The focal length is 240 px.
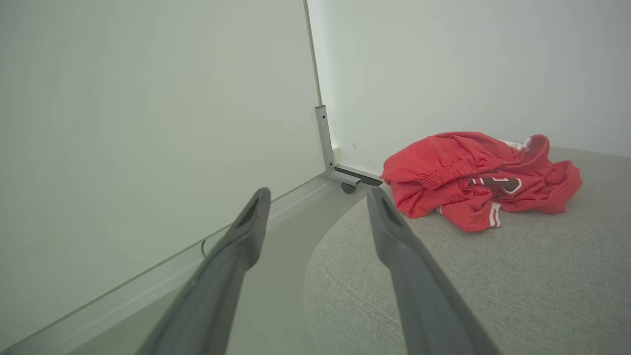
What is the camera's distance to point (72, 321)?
0.627 m

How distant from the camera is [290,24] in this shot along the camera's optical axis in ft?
2.530

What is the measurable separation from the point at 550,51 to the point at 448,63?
0.227 meters

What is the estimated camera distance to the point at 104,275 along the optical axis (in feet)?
2.081

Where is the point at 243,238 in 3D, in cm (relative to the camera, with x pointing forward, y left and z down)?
(7.8, 2.4, 1.7)

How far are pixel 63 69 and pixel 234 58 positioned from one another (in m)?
0.396

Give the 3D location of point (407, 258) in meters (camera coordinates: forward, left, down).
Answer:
(0.072, -0.028, 0.021)

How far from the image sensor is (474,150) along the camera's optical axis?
1.051 feet

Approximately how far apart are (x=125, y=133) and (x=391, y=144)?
0.839 metres

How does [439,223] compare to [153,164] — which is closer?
[439,223]

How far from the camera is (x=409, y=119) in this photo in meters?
0.821

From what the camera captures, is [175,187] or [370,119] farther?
[370,119]

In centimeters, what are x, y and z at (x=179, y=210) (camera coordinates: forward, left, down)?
(72.0, 42.0, 6.6)

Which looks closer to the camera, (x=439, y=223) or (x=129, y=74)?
(x=439, y=223)

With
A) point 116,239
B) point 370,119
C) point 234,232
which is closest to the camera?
point 234,232

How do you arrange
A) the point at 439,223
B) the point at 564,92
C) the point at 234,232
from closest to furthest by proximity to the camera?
the point at 234,232 < the point at 439,223 < the point at 564,92

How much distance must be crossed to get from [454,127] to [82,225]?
1.069 m

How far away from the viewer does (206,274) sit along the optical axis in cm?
6.6

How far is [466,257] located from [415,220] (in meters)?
0.082

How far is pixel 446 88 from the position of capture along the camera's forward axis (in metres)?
0.697

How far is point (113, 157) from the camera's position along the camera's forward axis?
22.71 inches

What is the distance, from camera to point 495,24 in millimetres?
558

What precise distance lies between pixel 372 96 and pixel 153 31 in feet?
2.277
